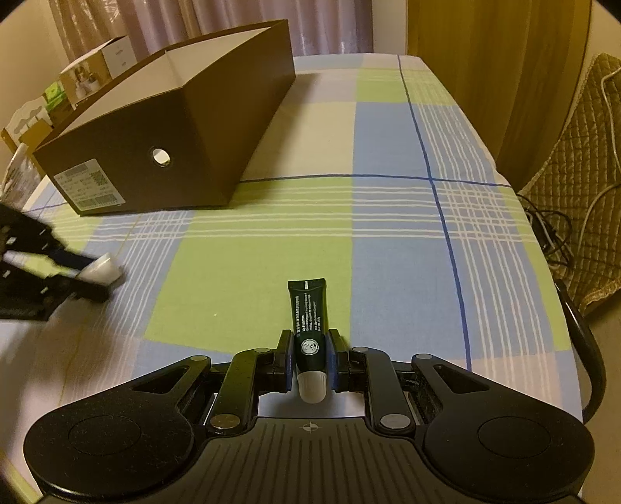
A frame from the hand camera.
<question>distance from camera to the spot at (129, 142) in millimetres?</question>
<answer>194 mm</answer>
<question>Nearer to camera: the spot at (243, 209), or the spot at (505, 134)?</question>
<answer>the spot at (243, 209)</answer>
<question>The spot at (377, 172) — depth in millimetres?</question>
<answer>257 mm</answer>
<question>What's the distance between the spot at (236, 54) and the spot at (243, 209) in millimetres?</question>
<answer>157 mm</answer>
